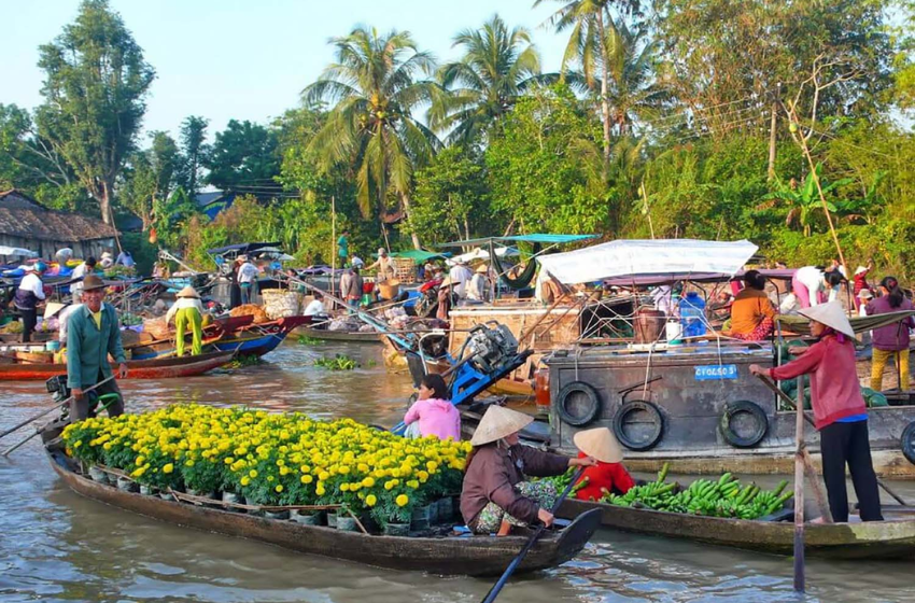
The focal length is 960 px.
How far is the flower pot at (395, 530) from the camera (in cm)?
598.4
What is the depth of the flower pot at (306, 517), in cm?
632.4
